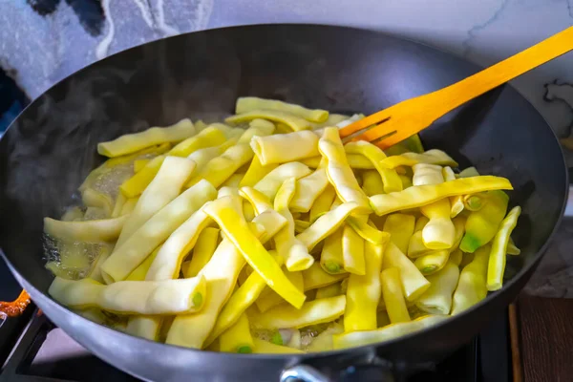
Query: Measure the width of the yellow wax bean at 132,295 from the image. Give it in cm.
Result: I'd estimate 1.4 cm.
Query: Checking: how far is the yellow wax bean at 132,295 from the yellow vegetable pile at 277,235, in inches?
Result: Estimated: 3.0 in.
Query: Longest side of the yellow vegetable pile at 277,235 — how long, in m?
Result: I'd say 0.237 m.
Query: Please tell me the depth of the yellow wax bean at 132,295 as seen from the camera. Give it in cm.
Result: Approximately 37.7 cm.
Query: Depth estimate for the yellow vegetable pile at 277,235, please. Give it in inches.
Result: Looks like 15.7 in.
